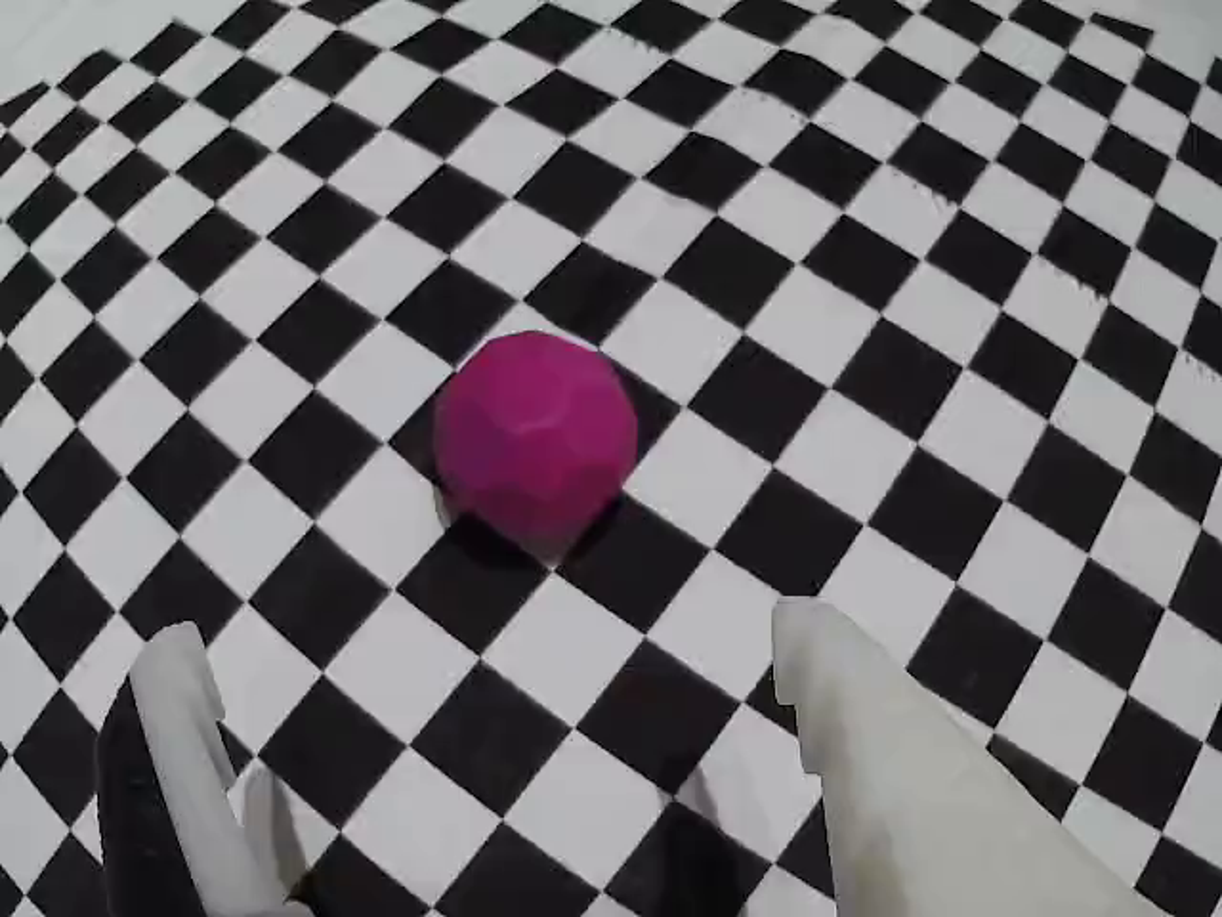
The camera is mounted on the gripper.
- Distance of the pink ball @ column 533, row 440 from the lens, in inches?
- roughly 6.3 in
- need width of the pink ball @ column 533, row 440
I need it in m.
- roughly 0.034 m
